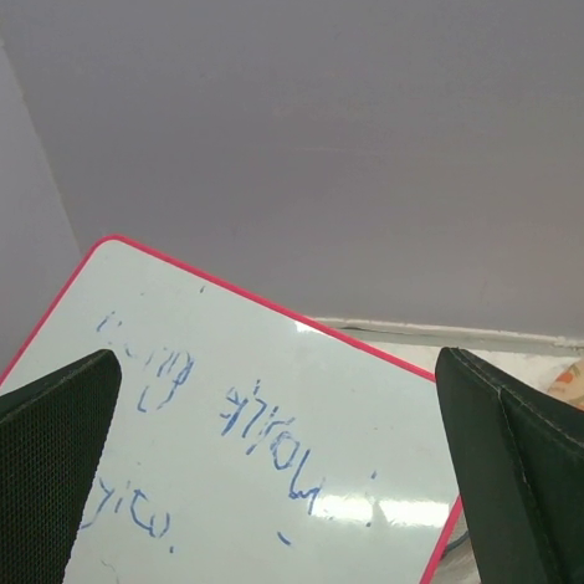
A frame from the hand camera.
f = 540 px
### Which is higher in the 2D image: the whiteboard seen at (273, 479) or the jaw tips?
The jaw tips.

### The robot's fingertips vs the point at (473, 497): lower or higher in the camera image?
Higher.

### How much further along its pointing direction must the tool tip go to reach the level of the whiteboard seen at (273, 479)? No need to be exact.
Around 0.07 m.

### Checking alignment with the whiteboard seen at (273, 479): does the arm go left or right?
Left.

